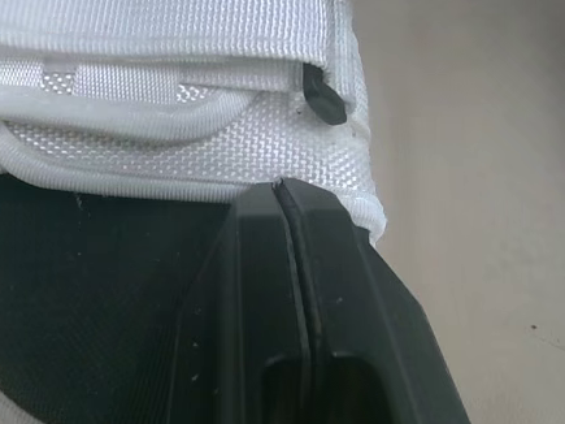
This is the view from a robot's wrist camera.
Of the spot at (535, 350) and the spot at (16, 91), which is a longer way from the camera?
=> the spot at (535, 350)
The spot at (347, 224) is how far from the camera? No need to be exact.
=> 7 cm
From where this photo was taken, how far away is the spot at (188, 187)? No need to be exact.
=> 10 cm
Checking: how far is the spot at (91, 245) from my camera right now? No need to be exact.
=> 10 cm
Say whether the spot at (108, 285) is located less than 20 cm from the camera that shot this. Reply YES or NO.
=> YES
Does the spot at (64, 102) fall at a range of less than 5.9 cm from the camera? Reply YES or NO.
=> NO
